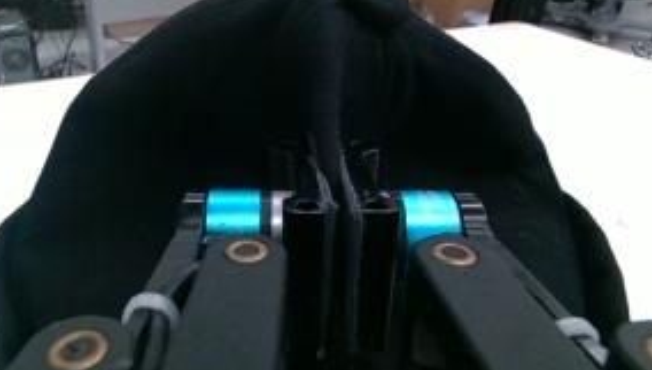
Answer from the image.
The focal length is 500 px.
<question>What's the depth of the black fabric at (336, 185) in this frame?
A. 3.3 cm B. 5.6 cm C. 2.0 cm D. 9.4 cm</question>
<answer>D.</answer>
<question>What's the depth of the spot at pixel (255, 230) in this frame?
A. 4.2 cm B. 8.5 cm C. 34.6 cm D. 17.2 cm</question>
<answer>B.</answer>
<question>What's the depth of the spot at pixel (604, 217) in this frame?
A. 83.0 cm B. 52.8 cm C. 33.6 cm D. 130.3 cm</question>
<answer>C.</answer>
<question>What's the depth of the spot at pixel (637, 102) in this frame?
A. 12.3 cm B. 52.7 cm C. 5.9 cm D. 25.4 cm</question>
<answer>B.</answer>
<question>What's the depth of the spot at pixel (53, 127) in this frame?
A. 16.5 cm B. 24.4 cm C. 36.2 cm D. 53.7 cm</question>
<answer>C.</answer>
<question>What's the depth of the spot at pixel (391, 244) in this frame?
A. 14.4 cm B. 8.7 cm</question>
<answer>B.</answer>
